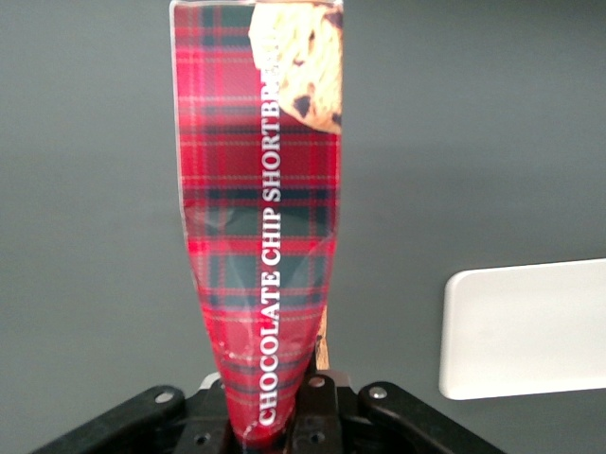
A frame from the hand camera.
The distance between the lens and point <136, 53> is 18.6 inches.
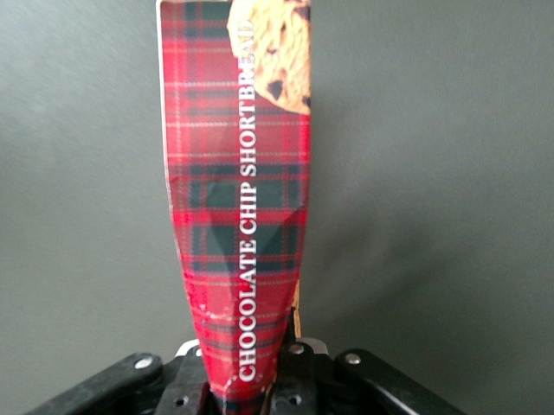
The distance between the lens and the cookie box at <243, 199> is 2.9 inches.
